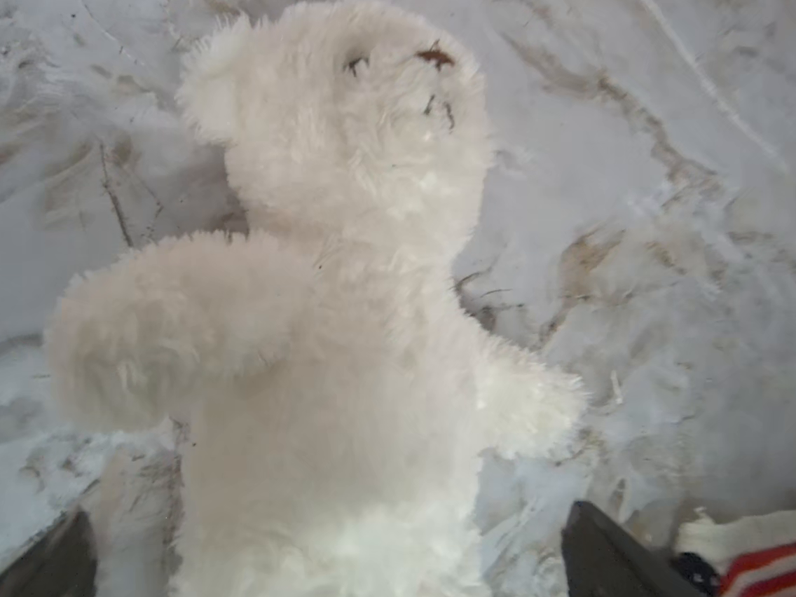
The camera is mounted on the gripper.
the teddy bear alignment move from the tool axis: left: 8 mm / up: 3 mm
